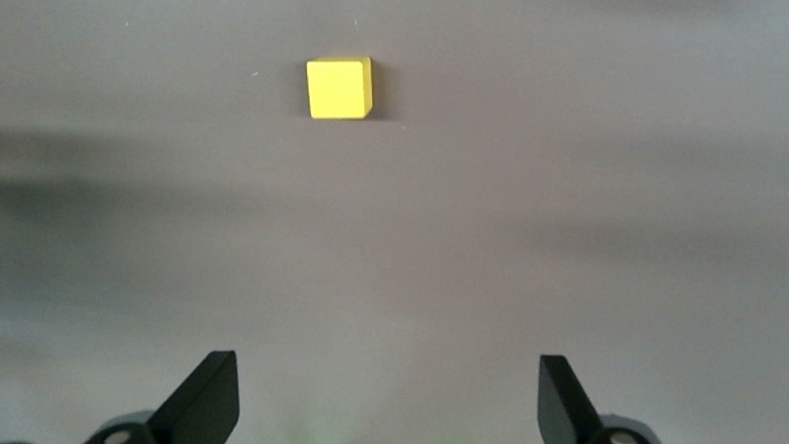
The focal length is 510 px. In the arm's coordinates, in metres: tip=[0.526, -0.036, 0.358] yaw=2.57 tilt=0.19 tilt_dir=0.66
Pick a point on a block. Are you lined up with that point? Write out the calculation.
Block: at (339, 80)
Going straight down, the gripper lands at: (435, 133)
Error right in the picture ≈ -0.083 m
Error up in the picture ≈ 0.059 m
Picture right, in the arm's axes = (cos(yaw), sin(yaw)) = (cos(2.57), sin(2.57)) = (-0.841, 0.541)
Picture up, in the arm's axes = (-sin(yaw), cos(yaw)) = (-0.541, -0.841)
Move = error right × picture right + error up × picture up = -0.083 × (-0.841, 0.541) + 0.059 × (-0.541, -0.841) = (0.038, -0.095) m
Target = tip + move = (0.526, -0.036) + (0.038, -0.095) = (0.564, -0.131) m
Length of the move = √(0.038² + (-0.095)²) = 0.102 m
Lined up (within 0.02 m)? 0.102 ≥ 0.02, so no
